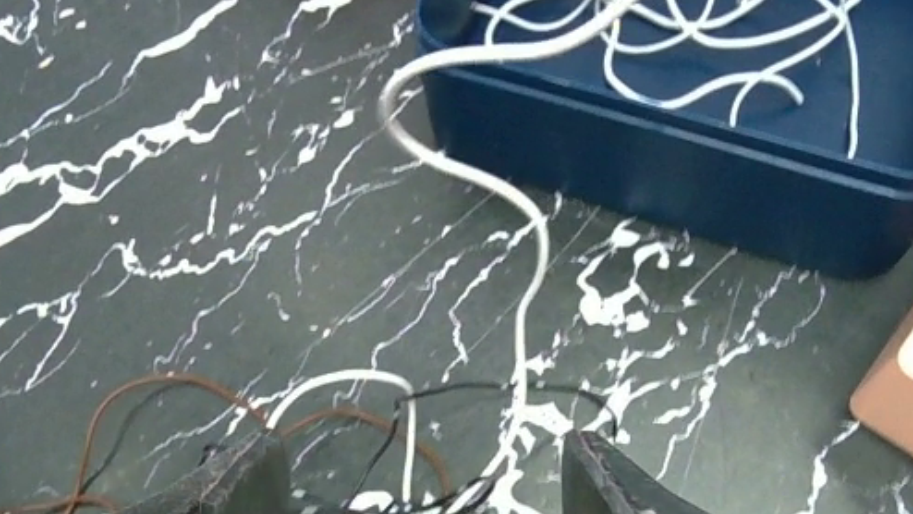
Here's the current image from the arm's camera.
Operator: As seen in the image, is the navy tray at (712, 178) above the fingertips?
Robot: yes
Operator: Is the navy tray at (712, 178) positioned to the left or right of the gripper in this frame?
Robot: right
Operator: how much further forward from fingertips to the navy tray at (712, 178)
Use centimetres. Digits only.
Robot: 12.6
